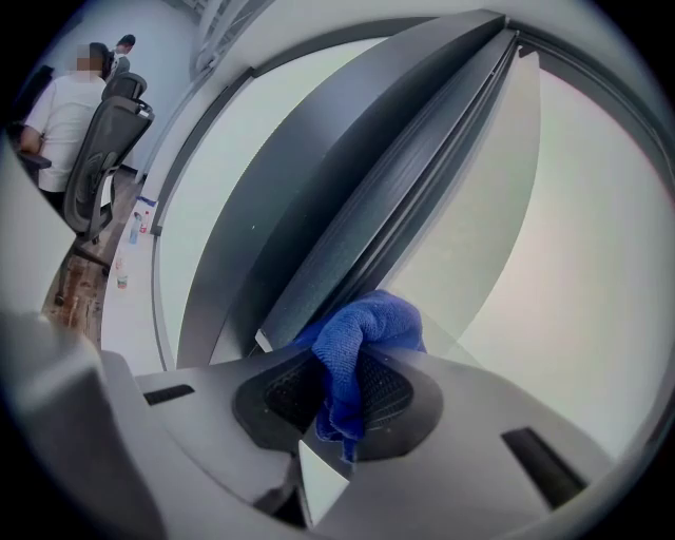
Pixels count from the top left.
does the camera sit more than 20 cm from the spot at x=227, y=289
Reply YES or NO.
NO.
